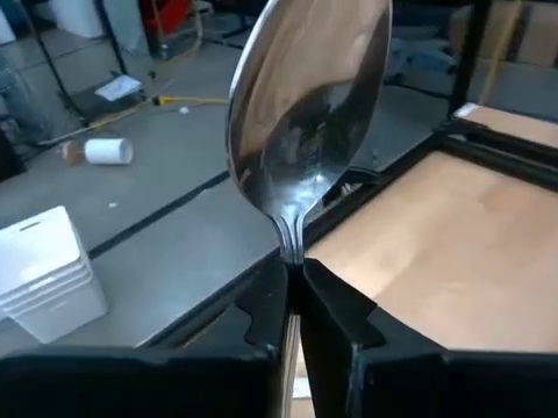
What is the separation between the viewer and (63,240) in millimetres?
1338

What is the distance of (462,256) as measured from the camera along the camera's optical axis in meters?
0.463

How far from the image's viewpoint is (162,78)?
11.302ft

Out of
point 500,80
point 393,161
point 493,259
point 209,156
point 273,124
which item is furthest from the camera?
point 500,80

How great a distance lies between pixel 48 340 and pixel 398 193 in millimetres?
1402

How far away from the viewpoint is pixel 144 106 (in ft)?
9.900

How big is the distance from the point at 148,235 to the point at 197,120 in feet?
3.964

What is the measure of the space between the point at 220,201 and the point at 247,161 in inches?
75.73

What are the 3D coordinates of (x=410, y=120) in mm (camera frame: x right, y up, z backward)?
(847, 575, -2519)

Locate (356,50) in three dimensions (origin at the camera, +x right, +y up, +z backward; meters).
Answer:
(0.020, 0.042, -0.102)

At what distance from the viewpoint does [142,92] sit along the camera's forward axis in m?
3.102

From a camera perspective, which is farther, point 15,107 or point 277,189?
point 15,107

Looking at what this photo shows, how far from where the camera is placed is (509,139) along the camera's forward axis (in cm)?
61.5

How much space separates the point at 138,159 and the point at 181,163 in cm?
30.9

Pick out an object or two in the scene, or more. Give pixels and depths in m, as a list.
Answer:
- shiny spoon (307,116): 0.100 m

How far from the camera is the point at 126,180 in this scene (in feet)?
7.240

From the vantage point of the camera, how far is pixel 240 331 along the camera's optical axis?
6.4 cm

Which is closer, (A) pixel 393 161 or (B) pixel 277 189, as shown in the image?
(B) pixel 277 189
